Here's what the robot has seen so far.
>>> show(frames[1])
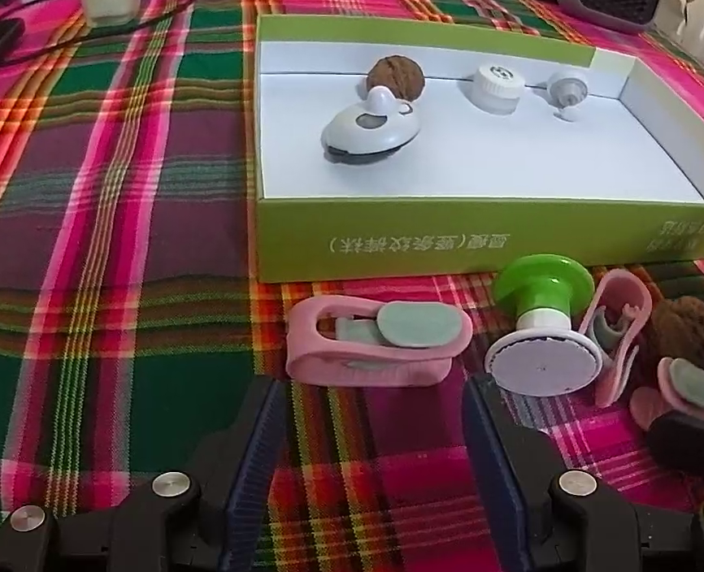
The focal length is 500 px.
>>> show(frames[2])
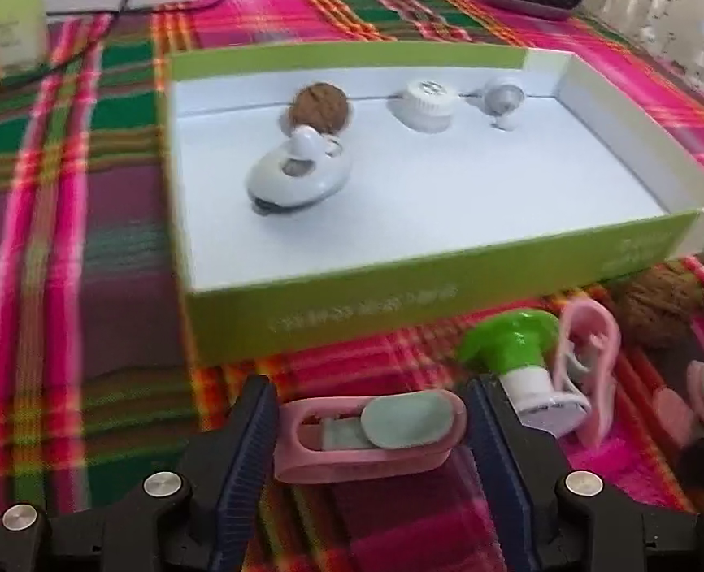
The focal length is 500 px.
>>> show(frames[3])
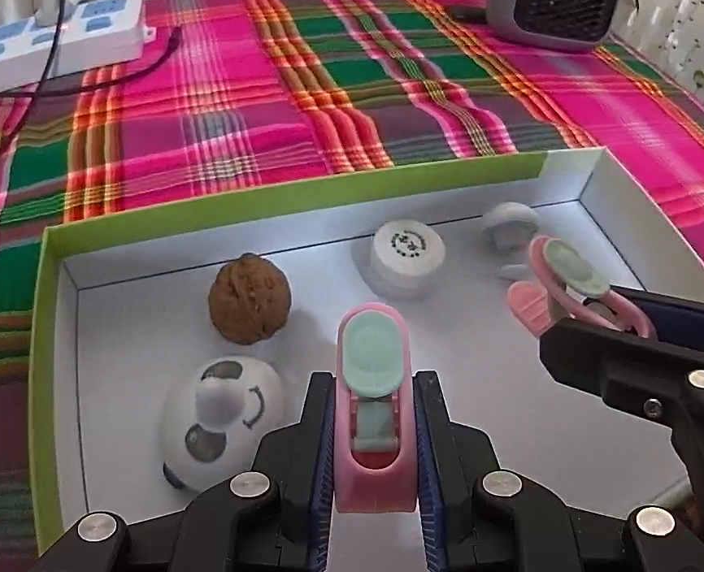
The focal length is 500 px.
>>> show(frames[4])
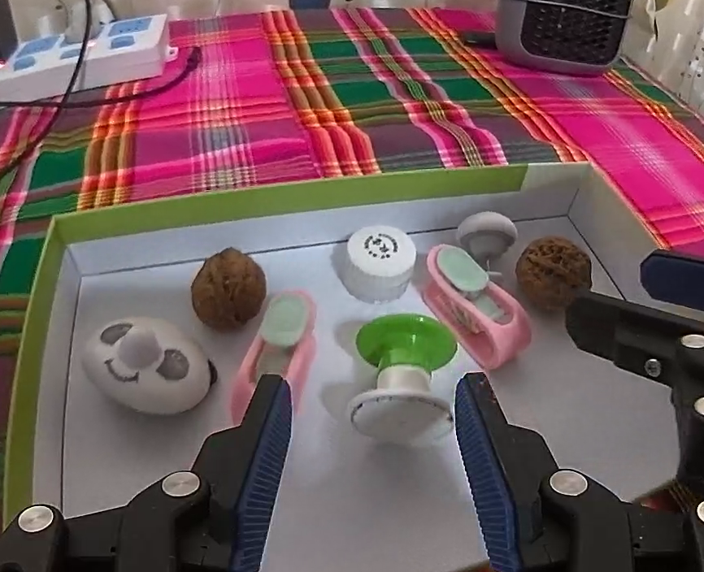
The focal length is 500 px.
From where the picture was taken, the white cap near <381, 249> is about 19.0 centimetres away.
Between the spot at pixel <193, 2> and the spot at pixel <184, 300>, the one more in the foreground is the spot at pixel <184, 300>.
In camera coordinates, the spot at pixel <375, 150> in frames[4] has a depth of 26.3 centimetres.
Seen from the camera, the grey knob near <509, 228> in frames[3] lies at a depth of 19.2 centimetres.
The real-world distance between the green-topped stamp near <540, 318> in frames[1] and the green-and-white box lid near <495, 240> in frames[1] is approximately 3.4 centimetres.
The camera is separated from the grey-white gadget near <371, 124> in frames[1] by 19.0 centimetres.
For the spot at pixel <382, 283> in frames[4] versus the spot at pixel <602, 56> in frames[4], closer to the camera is the spot at pixel <382, 283> in frames[4].
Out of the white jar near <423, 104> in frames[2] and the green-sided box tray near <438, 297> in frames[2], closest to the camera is the green-sided box tray.
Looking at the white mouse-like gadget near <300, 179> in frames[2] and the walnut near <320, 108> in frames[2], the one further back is the walnut.
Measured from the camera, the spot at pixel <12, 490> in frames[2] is 11.2 centimetres away.
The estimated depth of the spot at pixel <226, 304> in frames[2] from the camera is 12.6 centimetres.
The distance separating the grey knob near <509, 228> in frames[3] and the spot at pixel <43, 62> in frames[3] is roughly 30.1 centimetres.
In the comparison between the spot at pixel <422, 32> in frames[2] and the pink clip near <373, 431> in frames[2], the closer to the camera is the pink clip near <373, 431> in frames[2].
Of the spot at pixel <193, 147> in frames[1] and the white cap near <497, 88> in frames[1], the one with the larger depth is the white cap near <497, 88> in frames[1].
